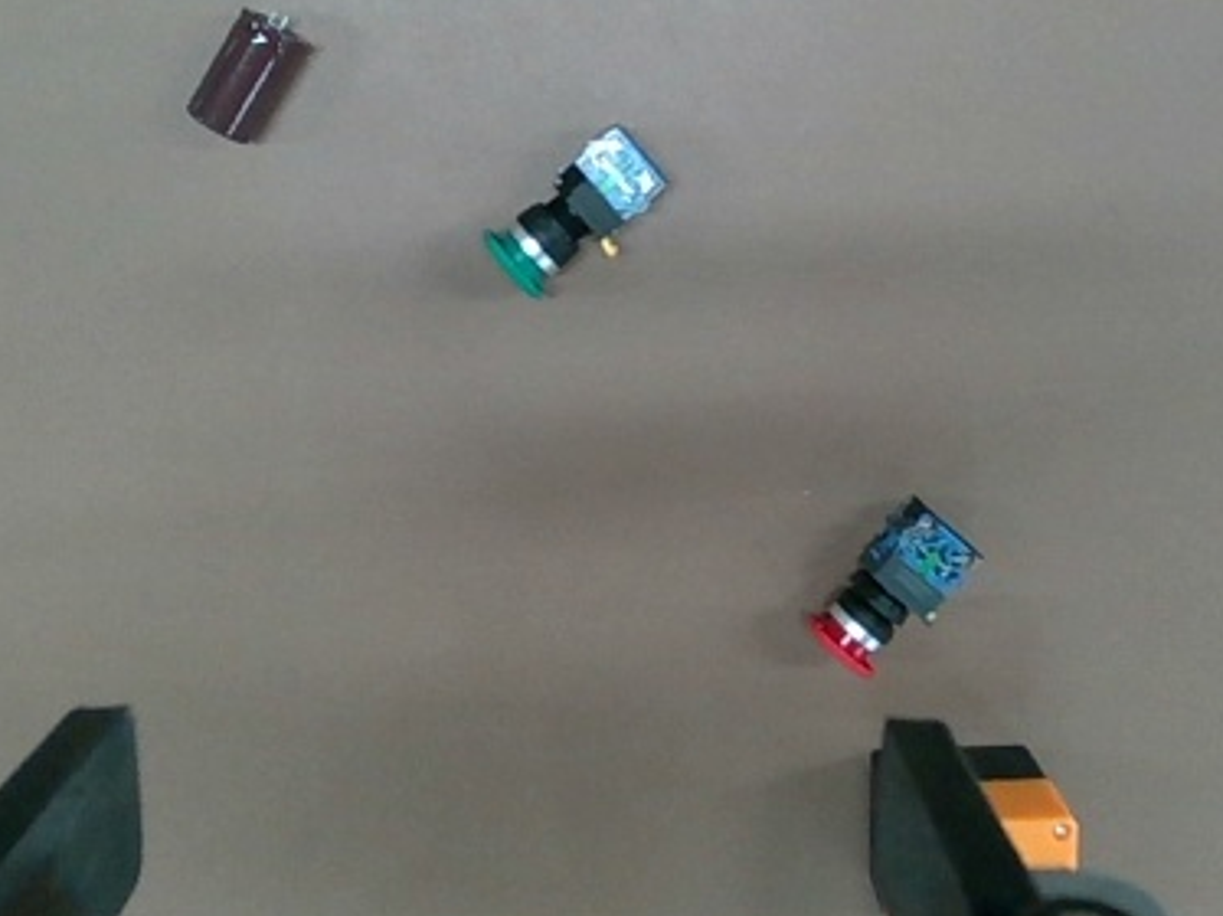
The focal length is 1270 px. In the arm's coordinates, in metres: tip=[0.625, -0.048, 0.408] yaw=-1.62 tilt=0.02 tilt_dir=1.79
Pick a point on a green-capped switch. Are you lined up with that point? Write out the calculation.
Green-capped switch: pixel (570, 220)
Going straight down, the gripper lands at: (588, 306)
Gap right in the picture ≈ -0.007 m
Gap up in the picture ≈ 0.040 m
Picture right, in the arm's axes = (cos(yaw), sin(yaw)) = (cos(-1.62), sin(-1.62)) = (-0.049, -0.999)
Picture up, in the arm's axes = (-sin(yaw), cos(yaw)) = (0.999, -0.049)
Move = gap right × picture right + gap up × picture up = -0.007 × (-0.049, -0.999) + 0.040 × (0.999, -0.049) = (0.040, 0.005) m
Goal = tip + move = (0.625, -0.048) + (0.040, 0.005) = (0.665, -0.043) m
Length of the move = √(0.040² + 0.005²) = 0.040 m
Lined up (within 0.02 m)? 0.040 ≥ 0.02, so no
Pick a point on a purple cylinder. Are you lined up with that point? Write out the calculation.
Purple cylinder: pixel (250, 73)
Going straight down, the gripper lands at: (588, 306)
Gap right in the picture ≈ -0.140 m
Gap up in the picture ≈ 0.103 m
Picture right, in the arm's axes = (cos(yaw), sin(yaw)) = (cos(-1.62), sin(-1.62)) = (-0.049, -0.999)
Picture up, in the arm's axes = (-sin(yaw), cos(yaw)) = (0.999, -0.049)
Move = gap right × picture right + gap up × picture up = -0.140 × (-0.049, -0.999) + 0.103 × (0.999, -0.049) = (0.110, 0.135) m
Goal = tip + move = (0.625, -0.048) + (0.110, 0.135) = (0.735, 0.087) m
Length of the move = √(0.110² + 0.135²) = 0.174 m
Lined up (within 0.02 m)? 0.174 ≥ 0.02, so no
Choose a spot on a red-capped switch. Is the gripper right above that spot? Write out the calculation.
Red-capped switch: pixel (891, 597)
Going straight down, the gripper lands at: (588, 306)
Gap right in the picture ≈ 0.135 m
Gap up in the picture ≈ -0.131 m
Picture right, in the arm's axes = (cos(yaw), sin(yaw)) = (cos(-1.62), sin(-1.62)) = (-0.049, -0.999)
Picture up, in the arm's axes = (-sin(yaw), cos(yaw)) = (0.999, -0.049)
Move = gap right × picture right + gap up × picture up = 0.135 × (-0.049, -0.999) + (-0.131) × (0.999, -0.049) = (-0.137, -0.128) m
Goal = tip + move = (0.625, -0.048) + (-0.137, -0.128) = (0.488, -0.176) m
Length of the move = √((-0.137)² + (-0.128)²) = 0.187 m
Lined up (within 0.02 m)? 0.187 ≥ 0.02, so no
